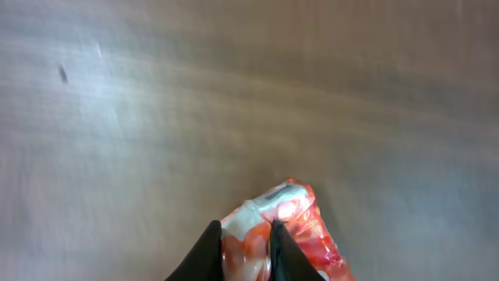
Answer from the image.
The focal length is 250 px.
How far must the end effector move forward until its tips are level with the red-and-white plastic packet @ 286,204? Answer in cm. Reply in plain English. I'd say 1.4 cm.
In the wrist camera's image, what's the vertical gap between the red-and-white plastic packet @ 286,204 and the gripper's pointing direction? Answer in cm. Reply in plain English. Jog 0.2 cm up.
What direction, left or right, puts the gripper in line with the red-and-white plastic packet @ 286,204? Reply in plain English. Right.
